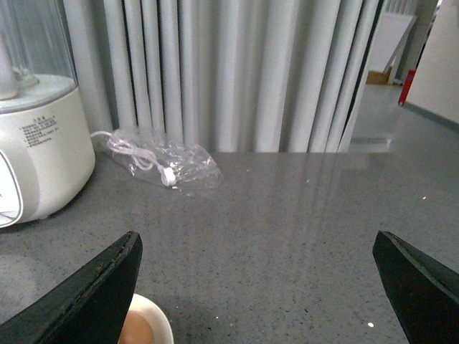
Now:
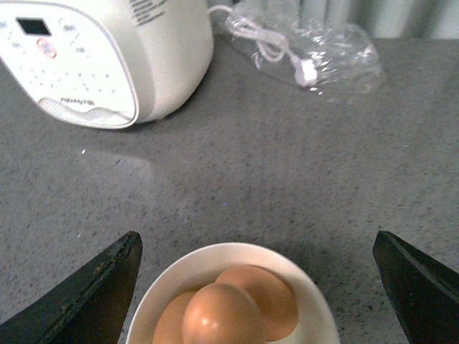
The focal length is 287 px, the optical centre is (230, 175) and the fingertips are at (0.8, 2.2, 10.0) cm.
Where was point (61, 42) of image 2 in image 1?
out of view
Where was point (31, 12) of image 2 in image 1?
out of view
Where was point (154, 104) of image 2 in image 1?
[38, 205]
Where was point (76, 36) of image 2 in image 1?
out of view
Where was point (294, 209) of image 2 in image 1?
[156, 272]
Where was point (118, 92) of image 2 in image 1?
[5, 196]
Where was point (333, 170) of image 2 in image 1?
[186, 241]
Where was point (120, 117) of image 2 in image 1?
[3, 218]
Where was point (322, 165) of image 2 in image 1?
[179, 238]
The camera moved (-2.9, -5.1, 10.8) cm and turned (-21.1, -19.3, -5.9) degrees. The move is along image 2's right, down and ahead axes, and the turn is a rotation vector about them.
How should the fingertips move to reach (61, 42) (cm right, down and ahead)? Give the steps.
In image 1: out of view, so can't triangulate
Depth by eye ≈ 25.0 cm
Right of the camera ≈ -14.9 cm
Down from the camera ≈ -11.8 cm
Offset = (right, down, depth) - fingertips = (-14.9, -11.8, 25.0) - (0.8, 2.2, 10.0) = (-15.7, -14.0, 15.0) cm
Between the fingers? no
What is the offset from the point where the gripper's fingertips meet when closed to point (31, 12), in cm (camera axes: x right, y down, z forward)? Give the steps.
In image 1: out of view, so can't triangulate
Depth by eye ≈ 23.5 cm
Right of the camera ≈ -16.4 cm
Down from the camera ≈ -13.5 cm
Offset = (right, down, depth) - fingertips = (-16.4, -13.5, 23.5) - (0.8, 2.2, 10.0) = (-17.2, -15.7, 13.5) cm
Between the fingers? no
